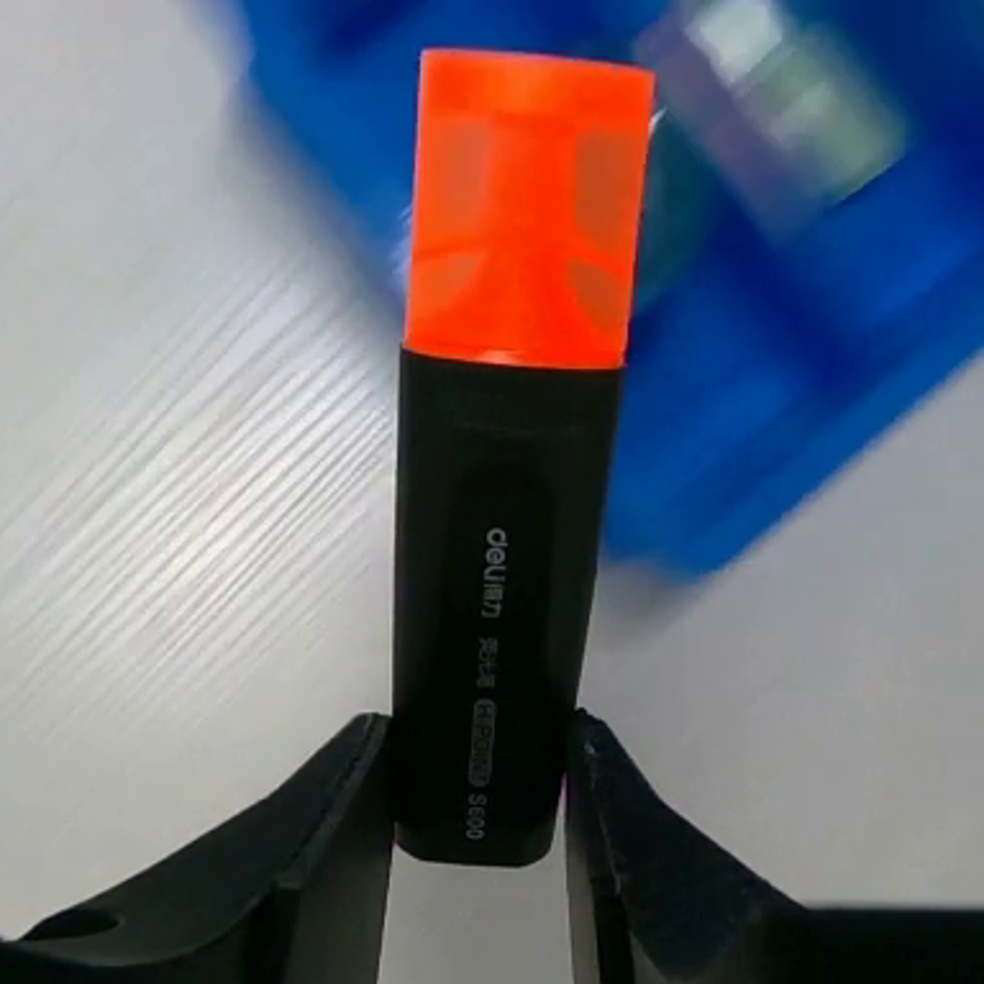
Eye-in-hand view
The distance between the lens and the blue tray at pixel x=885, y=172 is 326 mm.
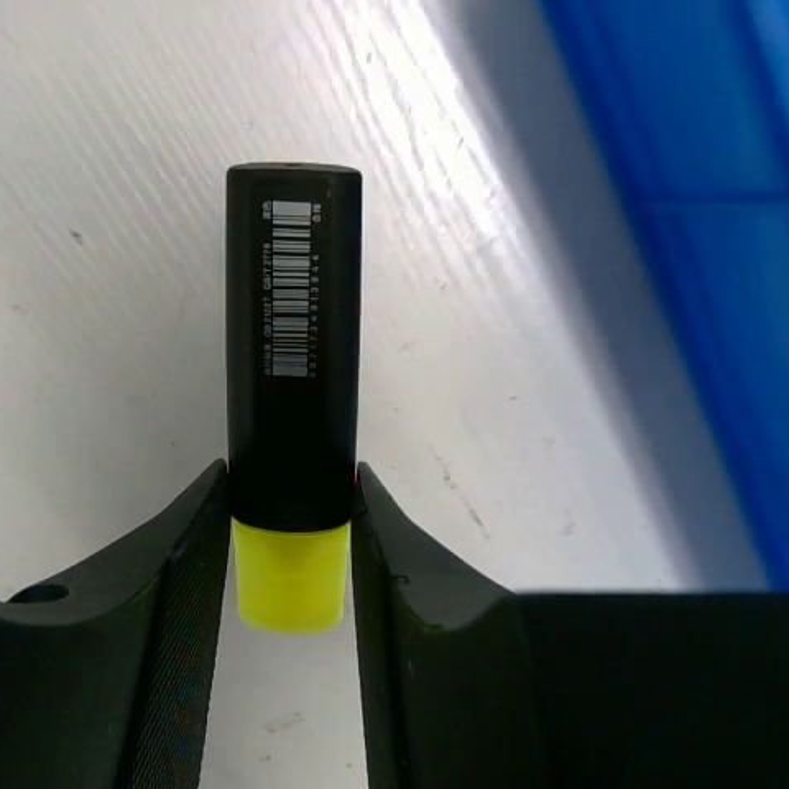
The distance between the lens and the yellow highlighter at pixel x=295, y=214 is 114 mm.
